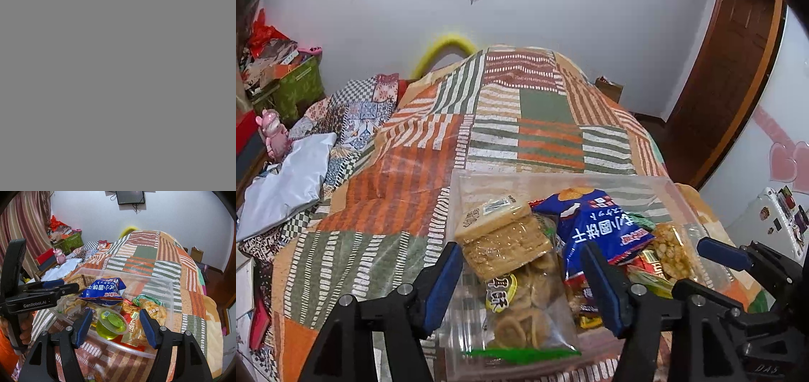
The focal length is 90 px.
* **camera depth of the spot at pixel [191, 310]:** 0.176 m
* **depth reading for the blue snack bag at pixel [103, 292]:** 0.169 m
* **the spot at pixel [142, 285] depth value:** 0.278 m
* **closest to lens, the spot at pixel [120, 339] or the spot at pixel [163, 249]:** the spot at pixel [120, 339]
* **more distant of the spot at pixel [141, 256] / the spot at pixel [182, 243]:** the spot at pixel [182, 243]
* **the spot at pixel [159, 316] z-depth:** 0.137 m
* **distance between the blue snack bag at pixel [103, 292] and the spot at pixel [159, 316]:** 0.109 m
